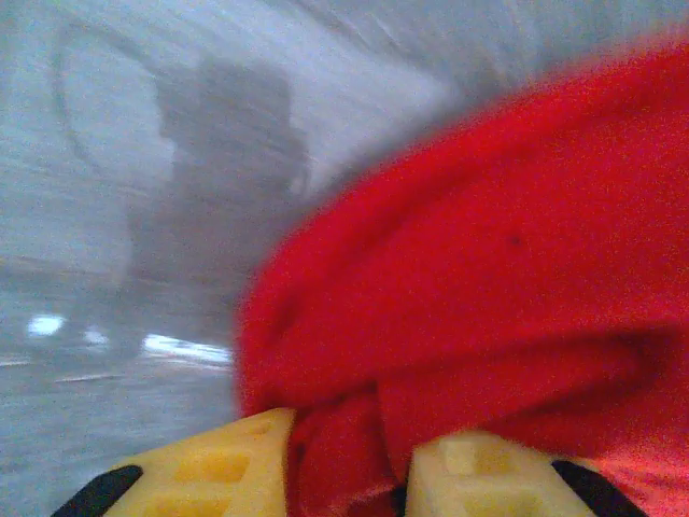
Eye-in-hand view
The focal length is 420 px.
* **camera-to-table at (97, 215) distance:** 0.101 m.
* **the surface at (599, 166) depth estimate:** 0.097 m.
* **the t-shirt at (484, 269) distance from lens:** 0.089 m.
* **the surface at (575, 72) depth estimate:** 0.119 m.
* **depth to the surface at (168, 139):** 0.100 m.
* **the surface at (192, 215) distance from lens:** 0.106 m.
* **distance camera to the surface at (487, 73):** 0.113 m.
